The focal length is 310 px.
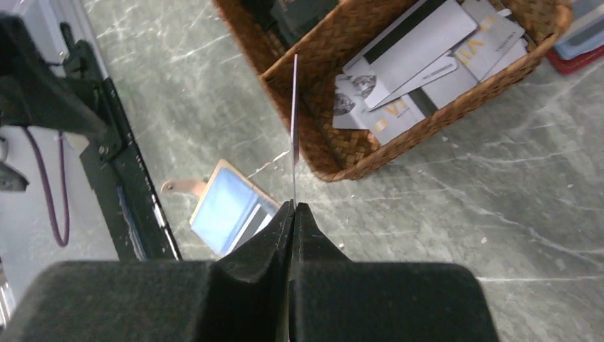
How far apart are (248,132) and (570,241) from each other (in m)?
0.319

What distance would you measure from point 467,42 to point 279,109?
0.167m

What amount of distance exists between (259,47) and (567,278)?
335 millimetres

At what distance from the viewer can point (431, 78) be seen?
10.51 inches

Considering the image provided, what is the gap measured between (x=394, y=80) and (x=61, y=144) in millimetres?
569

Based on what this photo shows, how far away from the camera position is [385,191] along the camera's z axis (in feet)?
0.979

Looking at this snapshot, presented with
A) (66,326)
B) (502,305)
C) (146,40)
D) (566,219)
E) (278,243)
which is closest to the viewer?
(66,326)

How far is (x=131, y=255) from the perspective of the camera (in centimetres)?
46.3

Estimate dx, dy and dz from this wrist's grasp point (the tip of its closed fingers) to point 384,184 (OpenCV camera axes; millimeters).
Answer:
(80, -5, 149)

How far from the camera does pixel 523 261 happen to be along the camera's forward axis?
252 mm

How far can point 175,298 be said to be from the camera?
31mm

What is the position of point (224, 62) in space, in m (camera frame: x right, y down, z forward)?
(-0.102, -0.131, 0.377)

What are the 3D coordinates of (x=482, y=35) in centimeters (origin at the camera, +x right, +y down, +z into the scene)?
(14.4, -11.0, 25.2)

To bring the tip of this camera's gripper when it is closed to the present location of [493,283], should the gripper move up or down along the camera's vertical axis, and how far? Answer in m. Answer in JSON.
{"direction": "down", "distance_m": 0.079}

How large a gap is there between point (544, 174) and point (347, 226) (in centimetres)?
17.4

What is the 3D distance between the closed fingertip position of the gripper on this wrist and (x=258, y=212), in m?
0.207

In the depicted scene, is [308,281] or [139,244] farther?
[139,244]

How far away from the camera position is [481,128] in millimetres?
261

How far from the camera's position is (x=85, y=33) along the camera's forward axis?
0.497m

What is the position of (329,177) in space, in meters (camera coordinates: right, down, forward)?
(0.017, 0.006, 0.238)

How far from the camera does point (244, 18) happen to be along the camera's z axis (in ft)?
1.066

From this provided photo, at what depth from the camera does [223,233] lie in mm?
365

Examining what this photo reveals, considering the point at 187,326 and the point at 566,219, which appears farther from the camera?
the point at 566,219

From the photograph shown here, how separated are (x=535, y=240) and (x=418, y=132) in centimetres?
13.5

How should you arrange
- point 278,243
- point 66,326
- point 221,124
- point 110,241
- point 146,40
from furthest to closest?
point 110,241 > point 146,40 > point 221,124 > point 278,243 > point 66,326

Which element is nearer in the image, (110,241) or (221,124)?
(221,124)

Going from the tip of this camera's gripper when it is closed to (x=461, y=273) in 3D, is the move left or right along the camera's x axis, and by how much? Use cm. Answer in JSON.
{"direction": "right", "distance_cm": 2.2}
